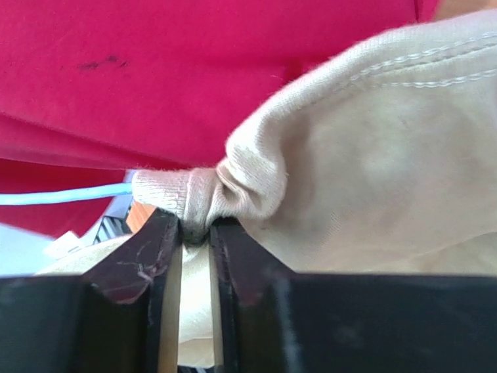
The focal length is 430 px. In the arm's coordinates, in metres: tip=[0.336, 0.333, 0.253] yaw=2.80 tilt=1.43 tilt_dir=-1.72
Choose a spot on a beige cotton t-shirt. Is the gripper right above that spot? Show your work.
Beige cotton t-shirt: pixel (396, 153)
Going straight down, the gripper lands at: (434, 266)
Error right in the picture ~ 0.051 m, after correcting for the viewing angle (in raw pixels, the point is left of the landing spot)
Error up in the picture ~ 0.016 m
Picture right, in the arm's axes = (cos(yaw), sin(yaw)) = (cos(2.80), sin(2.80)) = (-0.942, 0.335)
Picture up, in the arm's axes = (-sin(yaw), cos(yaw)) = (-0.335, -0.942)
Move = error right * picture right + error up * picture up = 0.051 * (-0.942, 0.335) + 0.016 * (-0.335, -0.942) = (-0.053, 0.002) m
Target = tip + move = (0.336, 0.333) + (-0.053, 0.002) = (0.283, 0.335) m
Distance to move = sqrt((-0.053)**2 + 0.002**2) = 0.053 m
Lined up (within 0.02 m)? 0.053 >= 0.02, so no
